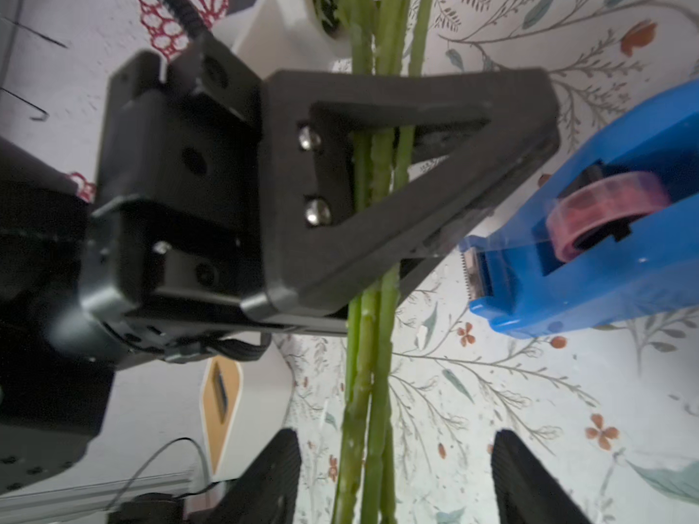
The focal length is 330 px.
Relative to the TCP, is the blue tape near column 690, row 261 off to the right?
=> Yep.
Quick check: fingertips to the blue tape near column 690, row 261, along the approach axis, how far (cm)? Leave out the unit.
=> 2.4
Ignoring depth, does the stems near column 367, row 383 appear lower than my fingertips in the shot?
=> Nope.
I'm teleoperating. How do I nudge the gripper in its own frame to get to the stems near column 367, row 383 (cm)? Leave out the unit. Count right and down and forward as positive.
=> -0.9, -1.6, +0.8
